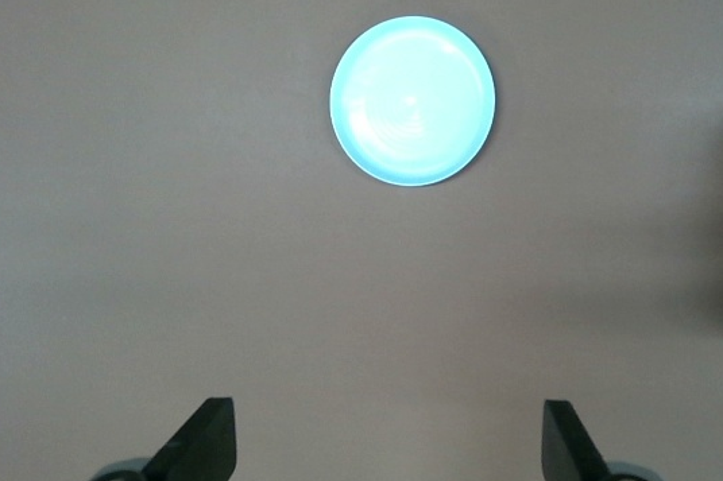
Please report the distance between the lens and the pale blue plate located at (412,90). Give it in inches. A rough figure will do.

23 inches.

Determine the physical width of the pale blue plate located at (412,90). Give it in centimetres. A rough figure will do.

18 centimetres.

